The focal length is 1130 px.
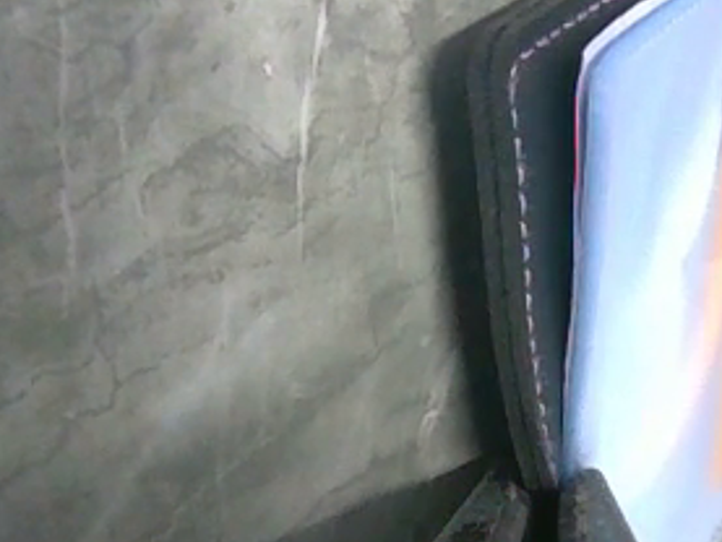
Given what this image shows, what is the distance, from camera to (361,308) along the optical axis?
4.76 inches

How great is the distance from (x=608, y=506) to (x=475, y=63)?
0.050 metres

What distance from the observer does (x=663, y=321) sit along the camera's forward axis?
149mm

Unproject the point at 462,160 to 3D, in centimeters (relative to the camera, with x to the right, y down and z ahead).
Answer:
(1.2, -1.2, 12.4)

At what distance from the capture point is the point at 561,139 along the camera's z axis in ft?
0.412

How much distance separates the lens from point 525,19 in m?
0.119

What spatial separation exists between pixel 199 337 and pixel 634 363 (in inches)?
2.52

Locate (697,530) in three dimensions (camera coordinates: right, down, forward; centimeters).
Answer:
(5.7, 4.4, 18.3)

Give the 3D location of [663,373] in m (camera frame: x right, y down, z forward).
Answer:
(0.042, 0.014, 0.153)

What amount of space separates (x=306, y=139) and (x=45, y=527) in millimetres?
41

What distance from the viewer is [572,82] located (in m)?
0.125

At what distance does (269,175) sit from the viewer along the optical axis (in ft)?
0.353

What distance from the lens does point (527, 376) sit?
134mm

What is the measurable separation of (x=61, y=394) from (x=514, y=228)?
5.1 cm

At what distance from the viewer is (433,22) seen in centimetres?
11.5

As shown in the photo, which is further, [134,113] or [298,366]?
[298,366]

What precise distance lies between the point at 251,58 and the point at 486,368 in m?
0.054

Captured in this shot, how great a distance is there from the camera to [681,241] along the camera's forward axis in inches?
5.78
